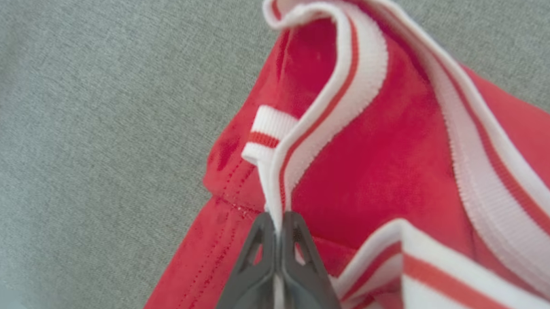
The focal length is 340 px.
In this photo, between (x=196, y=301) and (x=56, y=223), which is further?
(x=56, y=223)

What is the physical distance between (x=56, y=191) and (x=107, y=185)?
0.031 meters

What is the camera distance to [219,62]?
0.516ft

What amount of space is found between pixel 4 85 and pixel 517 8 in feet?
0.843

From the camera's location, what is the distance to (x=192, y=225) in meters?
0.135

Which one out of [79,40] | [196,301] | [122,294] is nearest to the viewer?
[196,301]

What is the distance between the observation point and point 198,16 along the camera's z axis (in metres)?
0.165

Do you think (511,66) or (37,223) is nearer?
(511,66)

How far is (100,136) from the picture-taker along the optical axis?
0.551 ft

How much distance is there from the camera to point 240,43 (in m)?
0.157

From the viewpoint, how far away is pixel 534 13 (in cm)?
13.4

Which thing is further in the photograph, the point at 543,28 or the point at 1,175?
the point at 1,175

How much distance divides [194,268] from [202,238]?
12 millimetres

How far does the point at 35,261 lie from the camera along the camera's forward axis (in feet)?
0.562

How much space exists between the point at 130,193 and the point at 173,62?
0.065 m

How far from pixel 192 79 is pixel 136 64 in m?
0.032

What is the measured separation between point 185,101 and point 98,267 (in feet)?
0.294

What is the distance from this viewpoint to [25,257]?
0.570 feet

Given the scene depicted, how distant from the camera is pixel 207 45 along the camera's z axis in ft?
0.527

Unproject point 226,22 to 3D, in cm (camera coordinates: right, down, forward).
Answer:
(-2.2, -6.1, 16.1)

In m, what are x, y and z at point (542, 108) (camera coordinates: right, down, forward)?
(0.103, -0.018, 0.123)

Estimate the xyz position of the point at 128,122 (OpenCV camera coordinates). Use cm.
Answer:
(-7.0, -1.5, 16.5)

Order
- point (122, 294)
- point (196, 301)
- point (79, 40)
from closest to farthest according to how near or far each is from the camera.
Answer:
point (196, 301), point (122, 294), point (79, 40)
